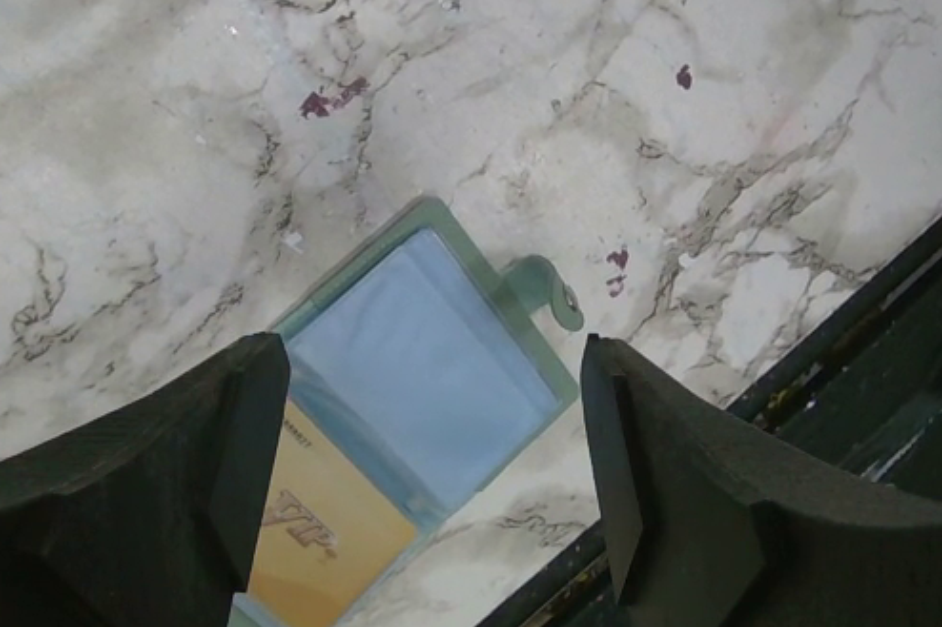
* **the gold card at (334, 532) offset from gripper (L/R) (cm):** left 4
